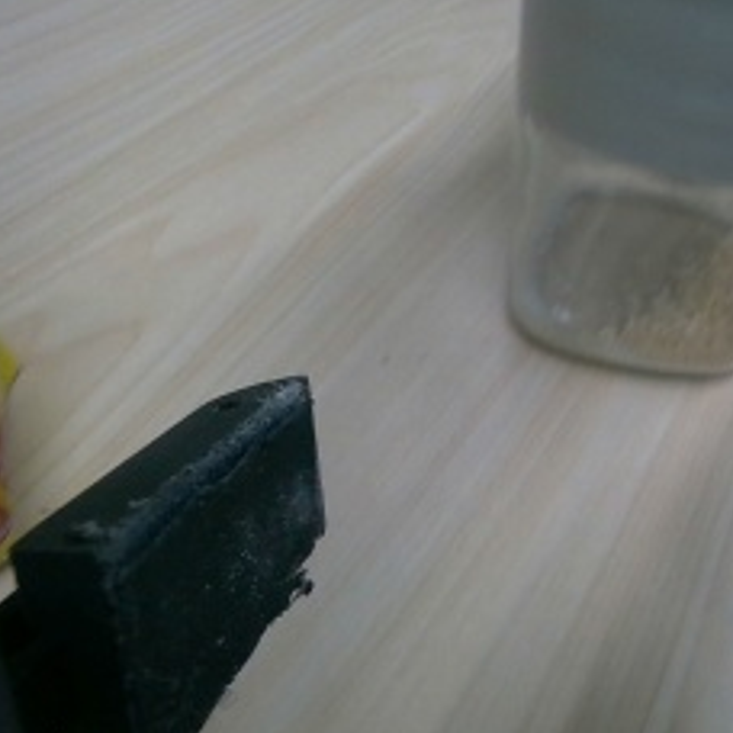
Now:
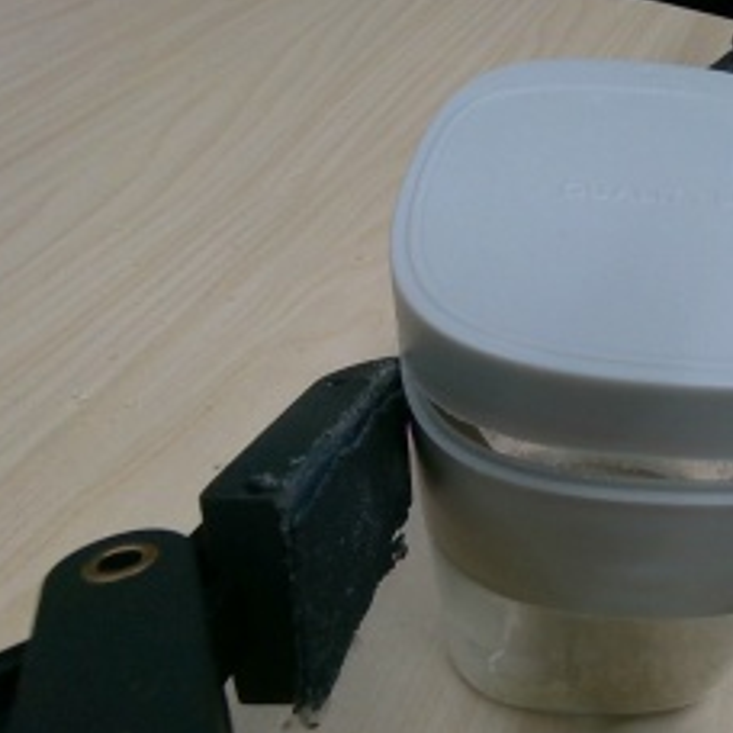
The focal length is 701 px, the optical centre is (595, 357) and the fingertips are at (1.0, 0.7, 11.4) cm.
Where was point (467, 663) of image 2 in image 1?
[524, 304]
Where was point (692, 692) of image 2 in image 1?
[726, 356]
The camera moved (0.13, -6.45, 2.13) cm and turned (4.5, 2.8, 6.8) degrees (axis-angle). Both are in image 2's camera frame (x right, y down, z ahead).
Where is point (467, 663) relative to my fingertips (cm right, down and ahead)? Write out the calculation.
In image 1: (524, 304)
Lens distortion: small
With the camera's turn undone = (524, 304) rotated by (-4.5, -2.8, -6.8) degrees = (487, 370)
Parallax in y = 370 - 663 = -293 px
Pixels from centre = 370 - 357 = 13 px
Depth = (focal length · move down - pixels from centre · move ahead) / parallax = (701 · (-6.45) - 13 · 2.13) / (-293) = (-4521.45 - 27.69) / (-293) = -4549.14 / (-293) = 15.5 cm
Right of the camera = (x - centre x) · depth / focal length = (467 - 595) · 15.5 / 701 = -2.8 cm
Down from the camera = (y - centre y) · depth / focal length = (663 - 357) · 15.5 / 701 = 6.8 cm
From the fingertips = (right, down, depth) - fingertips = (-2.8, 6.8, 15.5) - (1.0, 0.7, 11.4) = (-3.8, 6.1, 4.1) cm
If I closed now, would that point be between the fingertips? no
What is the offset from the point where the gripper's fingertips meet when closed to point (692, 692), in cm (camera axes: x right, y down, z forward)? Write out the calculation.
In image 1: (726, 356)
Lens distortion: small
With the camera's turn undone = (726, 356) rotated by (-4.5, -2.8, -6.8) degrees = (693, 397)
Parallax in y = 397 - 692 = -295 px
Pixels from centre = 397 - 357 = 40 px
Depth = (focal length · move down - pixels from centre · move ahead) / parallax = (701 · (-6.45) - 40 · 2.13) / (-295) = (-4521.45 - 85.2) / (-295) = -4606.65 / (-295) = 15.6 cm
Right of the camera = (x - centre x) · depth / focal length = (692 - 595) · 15.6 / 701 = 2.2 cm
Down from the camera = (y - centre y) · depth / focal length = (692 - 357) · 15.6 / 701 = 7.5 cm
From the fingertips = (right, down, depth) - fingertips = (2.2, 7.5, 15.6) - (1.0, 0.7, 11.4) = (1.2, 6.8, 4.2) cm
If I closed now, would that point be between the fingertips? no
